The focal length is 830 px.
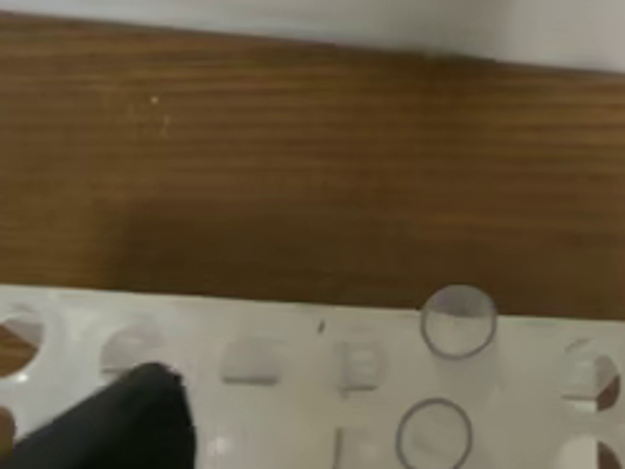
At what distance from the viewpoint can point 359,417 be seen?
0.216m

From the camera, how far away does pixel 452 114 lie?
1.125 ft

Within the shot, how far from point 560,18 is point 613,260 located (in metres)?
0.100

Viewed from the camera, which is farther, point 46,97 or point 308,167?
point 46,97

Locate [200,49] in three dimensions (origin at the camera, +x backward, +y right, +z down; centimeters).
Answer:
(-37.1, -4.7, -8.1)

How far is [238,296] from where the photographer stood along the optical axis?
0.324 meters

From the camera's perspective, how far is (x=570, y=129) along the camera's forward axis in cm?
33.3

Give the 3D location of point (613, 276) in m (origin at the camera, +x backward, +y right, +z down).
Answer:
(-0.307, 0.117, 0.017)

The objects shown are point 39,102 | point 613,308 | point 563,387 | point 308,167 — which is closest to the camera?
point 563,387

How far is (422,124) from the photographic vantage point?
1.123ft

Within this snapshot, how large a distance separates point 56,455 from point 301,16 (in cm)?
28.8

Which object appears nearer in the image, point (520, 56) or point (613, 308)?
point (613, 308)

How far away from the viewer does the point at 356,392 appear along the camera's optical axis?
21.7cm

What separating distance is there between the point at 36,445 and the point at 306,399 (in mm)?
135

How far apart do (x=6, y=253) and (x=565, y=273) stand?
213 millimetres

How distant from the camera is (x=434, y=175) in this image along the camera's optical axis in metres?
0.333

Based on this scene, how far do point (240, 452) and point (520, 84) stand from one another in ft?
0.665

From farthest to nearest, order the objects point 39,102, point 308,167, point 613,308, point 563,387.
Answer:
point 39,102, point 308,167, point 613,308, point 563,387

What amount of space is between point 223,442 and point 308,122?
0.541 ft

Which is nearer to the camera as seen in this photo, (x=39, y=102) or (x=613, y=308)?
(x=613, y=308)

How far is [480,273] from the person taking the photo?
315 mm

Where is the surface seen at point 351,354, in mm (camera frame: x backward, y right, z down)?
(-220, 11, 31)

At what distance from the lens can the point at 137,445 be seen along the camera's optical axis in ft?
0.307
